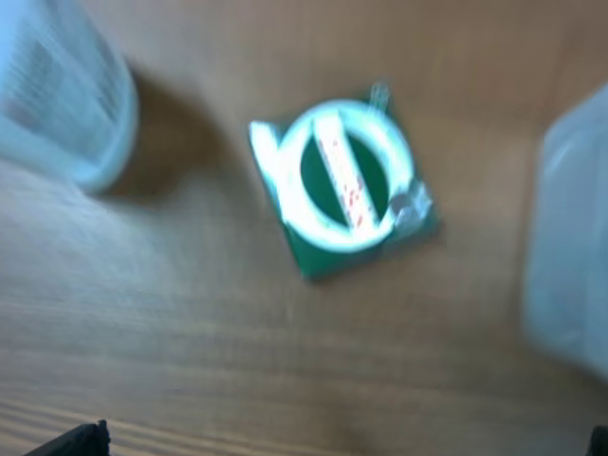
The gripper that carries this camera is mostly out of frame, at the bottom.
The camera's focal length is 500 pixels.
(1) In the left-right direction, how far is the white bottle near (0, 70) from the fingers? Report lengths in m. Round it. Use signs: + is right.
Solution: -0.09
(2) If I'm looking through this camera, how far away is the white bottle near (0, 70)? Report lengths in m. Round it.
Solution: 0.13
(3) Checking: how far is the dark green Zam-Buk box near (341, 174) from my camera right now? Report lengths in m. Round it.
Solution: 0.20
